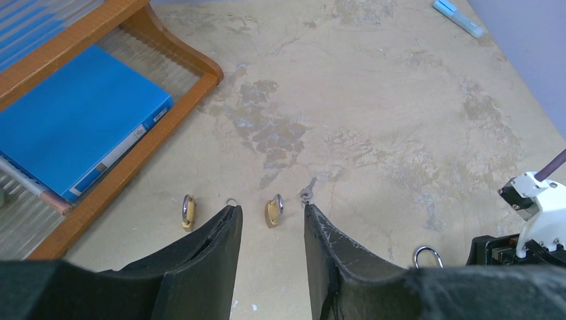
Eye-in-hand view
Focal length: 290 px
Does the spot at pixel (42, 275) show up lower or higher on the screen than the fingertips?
lower
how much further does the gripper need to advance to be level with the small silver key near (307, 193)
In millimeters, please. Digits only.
148
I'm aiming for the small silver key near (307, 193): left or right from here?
right
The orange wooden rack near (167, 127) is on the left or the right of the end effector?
left
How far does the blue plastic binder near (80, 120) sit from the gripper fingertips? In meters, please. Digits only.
0.30
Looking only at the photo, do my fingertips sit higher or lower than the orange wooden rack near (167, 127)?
lower
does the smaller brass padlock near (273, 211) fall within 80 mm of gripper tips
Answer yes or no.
no
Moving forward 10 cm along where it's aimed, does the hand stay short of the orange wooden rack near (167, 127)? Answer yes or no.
yes
